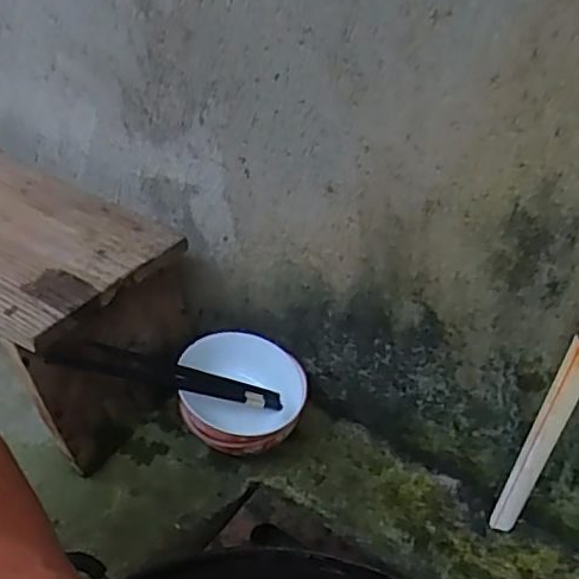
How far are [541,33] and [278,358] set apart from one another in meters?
0.378

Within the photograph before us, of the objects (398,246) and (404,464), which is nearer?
(398,246)

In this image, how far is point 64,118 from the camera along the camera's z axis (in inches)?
30.32

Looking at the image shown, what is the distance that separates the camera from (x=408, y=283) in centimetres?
57.5

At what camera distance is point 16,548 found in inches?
10.99

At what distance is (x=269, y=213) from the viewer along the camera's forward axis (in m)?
0.640

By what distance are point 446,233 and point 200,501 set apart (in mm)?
343

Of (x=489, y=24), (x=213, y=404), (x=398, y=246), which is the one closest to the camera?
(x=489, y=24)

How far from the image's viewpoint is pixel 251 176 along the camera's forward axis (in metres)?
0.632

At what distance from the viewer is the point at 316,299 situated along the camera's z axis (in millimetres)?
654

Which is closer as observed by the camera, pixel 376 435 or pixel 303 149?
pixel 303 149

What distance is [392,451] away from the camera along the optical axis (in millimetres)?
676

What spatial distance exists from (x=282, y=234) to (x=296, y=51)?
0.166 m

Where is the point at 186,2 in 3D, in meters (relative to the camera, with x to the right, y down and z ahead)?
(-0.087, -0.230, 0.584)

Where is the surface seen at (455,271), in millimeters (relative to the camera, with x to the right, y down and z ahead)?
(128, -11, 539)

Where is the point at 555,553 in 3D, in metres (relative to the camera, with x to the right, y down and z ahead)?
(0.239, 0.239, 0.589)

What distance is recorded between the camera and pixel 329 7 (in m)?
0.501

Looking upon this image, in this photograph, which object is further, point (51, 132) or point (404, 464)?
point (51, 132)

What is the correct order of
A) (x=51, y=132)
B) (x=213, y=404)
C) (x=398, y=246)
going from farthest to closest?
(x=51, y=132)
(x=213, y=404)
(x=398, y=246)

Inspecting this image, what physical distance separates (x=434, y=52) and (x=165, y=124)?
30.0 cm

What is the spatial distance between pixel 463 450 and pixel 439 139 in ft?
0.965

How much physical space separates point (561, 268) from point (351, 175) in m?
0.173

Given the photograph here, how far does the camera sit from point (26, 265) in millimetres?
626
